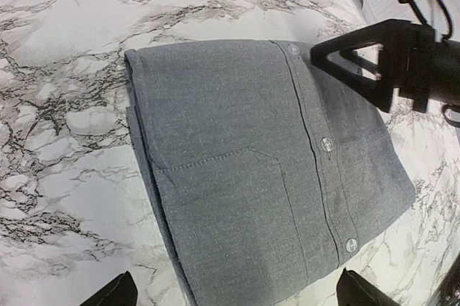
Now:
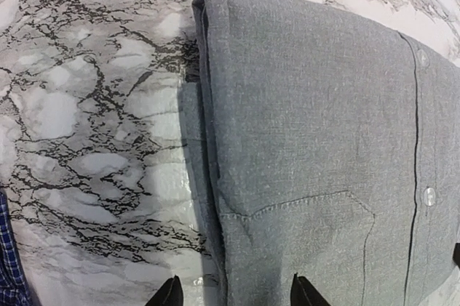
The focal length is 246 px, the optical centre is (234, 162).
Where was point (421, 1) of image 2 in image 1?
[274, 1]
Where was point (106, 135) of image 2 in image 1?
[16, 164]
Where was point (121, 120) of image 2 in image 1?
[23, 154]
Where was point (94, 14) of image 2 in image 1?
[4, 94]
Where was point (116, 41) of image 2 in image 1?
[17, 108]
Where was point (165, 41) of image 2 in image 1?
[42, 102]
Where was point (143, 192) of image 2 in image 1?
[39, 195]
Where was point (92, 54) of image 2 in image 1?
[5, 119]
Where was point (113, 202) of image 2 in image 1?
[23, 204]
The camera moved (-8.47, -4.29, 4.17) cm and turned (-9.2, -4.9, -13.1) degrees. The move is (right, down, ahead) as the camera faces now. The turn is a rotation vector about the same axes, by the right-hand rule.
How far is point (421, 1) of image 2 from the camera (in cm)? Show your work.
Same point in image 1: (274, 1)
Lens distortion: too large to triangulate
Estimated depth ≈ 17.2 cm
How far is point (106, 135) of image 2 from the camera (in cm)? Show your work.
Same point in image 1: (16, 164)
Lens distortion: too large to triangulate
Estimated depth ≈ 9.7 cm
